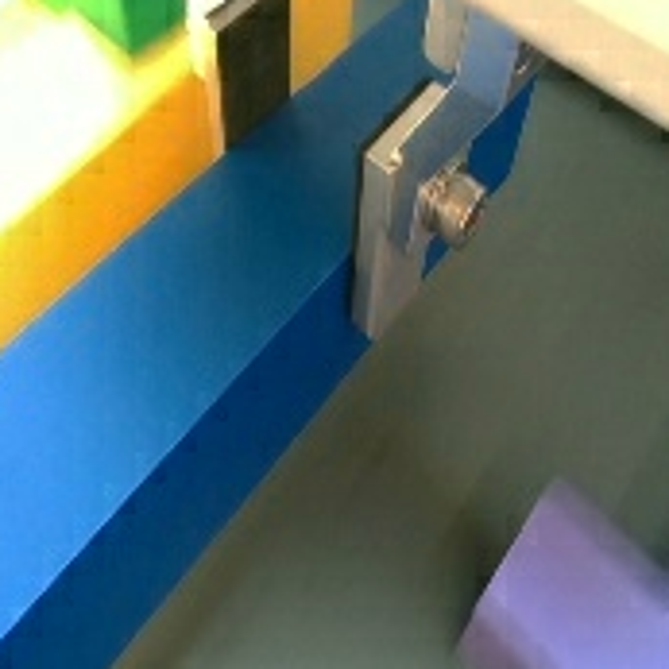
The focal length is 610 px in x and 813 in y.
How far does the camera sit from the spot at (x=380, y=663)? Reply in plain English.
The depth at the spot at (x=380, y=663) is 16.1 cm.
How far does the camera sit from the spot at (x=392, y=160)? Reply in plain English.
The depth at the spot at (x=392, y=160) is 10.8 cm.
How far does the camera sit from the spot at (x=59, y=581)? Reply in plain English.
The depth at the spot at (x=59, y=581) is 8.9 cm.
